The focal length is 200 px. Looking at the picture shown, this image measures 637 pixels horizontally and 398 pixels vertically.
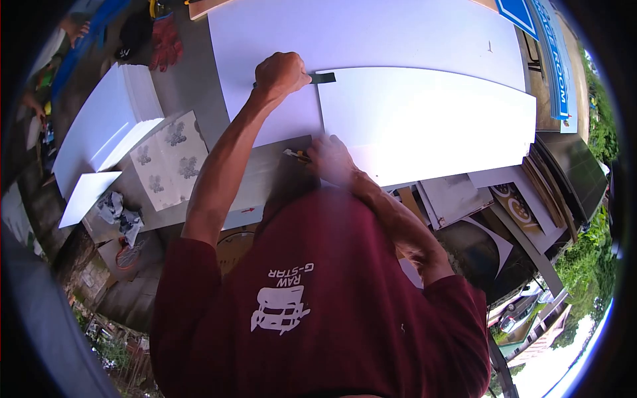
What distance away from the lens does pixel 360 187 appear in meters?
0.41

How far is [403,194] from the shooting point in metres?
1.31

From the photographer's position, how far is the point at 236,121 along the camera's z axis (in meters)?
0.28

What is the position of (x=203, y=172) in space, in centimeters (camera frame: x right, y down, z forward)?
(-16.9, -5.1, 27.8)

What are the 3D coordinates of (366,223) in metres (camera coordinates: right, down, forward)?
(0.085, 0.030, 0.323)

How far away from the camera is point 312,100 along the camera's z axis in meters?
0.44

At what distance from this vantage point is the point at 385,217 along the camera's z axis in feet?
1.26

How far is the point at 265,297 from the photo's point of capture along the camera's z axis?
210 mm

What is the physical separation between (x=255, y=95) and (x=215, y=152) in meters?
0.11

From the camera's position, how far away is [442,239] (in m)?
1.08

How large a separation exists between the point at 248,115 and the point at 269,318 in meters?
0.28

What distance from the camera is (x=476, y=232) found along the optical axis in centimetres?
102.1

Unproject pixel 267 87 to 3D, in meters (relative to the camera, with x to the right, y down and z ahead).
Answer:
(-0.072, -0.183, 0.274)

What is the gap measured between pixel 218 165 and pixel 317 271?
20.4 cm

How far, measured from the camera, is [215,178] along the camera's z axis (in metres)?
0.28

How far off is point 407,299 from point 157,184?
0.74m
